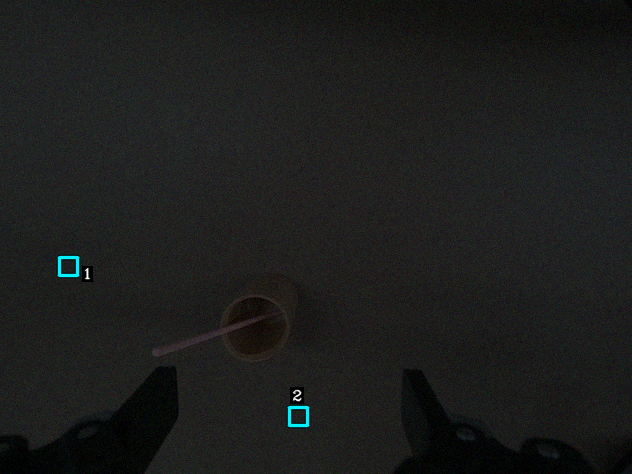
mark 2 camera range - 0.582 metres
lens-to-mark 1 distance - 0.559 metres
